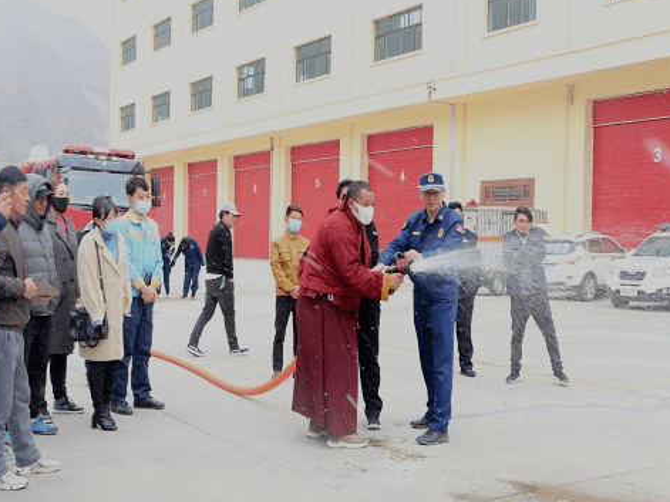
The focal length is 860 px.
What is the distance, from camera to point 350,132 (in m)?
30.4

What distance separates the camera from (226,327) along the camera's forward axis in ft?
34.8

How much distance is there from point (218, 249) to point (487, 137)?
16.6 metres

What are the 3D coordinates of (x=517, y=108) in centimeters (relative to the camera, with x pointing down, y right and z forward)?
(-403, 516, 2449)

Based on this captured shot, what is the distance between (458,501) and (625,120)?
18.9m

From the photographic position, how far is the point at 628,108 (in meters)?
21.8

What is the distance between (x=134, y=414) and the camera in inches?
278

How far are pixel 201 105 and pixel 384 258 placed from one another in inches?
1306

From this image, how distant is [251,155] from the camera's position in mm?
36265

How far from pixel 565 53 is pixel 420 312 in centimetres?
1671

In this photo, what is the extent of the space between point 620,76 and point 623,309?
6.99 meters

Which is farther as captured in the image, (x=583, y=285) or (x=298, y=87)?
(x=298, y=87)

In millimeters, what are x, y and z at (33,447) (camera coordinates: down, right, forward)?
(1206, -1853, 5211)

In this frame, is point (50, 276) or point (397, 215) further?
point (397, 215)

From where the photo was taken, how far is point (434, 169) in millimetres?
27066

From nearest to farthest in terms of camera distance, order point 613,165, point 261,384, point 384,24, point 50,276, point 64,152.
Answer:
1. point 50,276
2. point 261,384
3. point 64,152
4. point 613,165
5. point 384,24

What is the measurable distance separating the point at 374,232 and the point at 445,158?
1955cm

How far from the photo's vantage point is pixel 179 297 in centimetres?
1983

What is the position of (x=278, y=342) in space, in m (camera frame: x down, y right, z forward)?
(0.97, -0.60, 9.08)

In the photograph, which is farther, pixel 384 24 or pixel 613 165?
pixel 384 24

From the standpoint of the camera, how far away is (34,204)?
614cm

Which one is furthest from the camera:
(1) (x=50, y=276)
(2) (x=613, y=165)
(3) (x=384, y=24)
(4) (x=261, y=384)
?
(3) (x=384, y=24)

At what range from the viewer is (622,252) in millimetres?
20056
